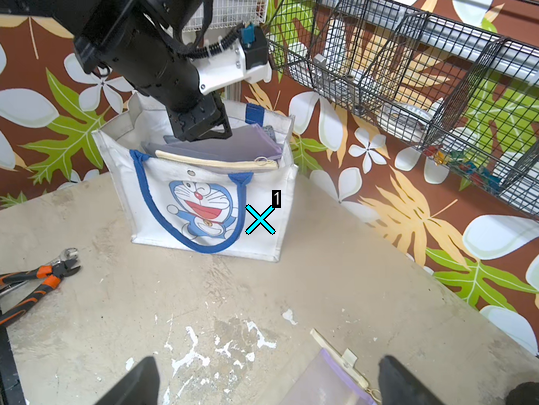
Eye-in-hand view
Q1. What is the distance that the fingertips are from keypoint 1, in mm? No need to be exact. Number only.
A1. 385

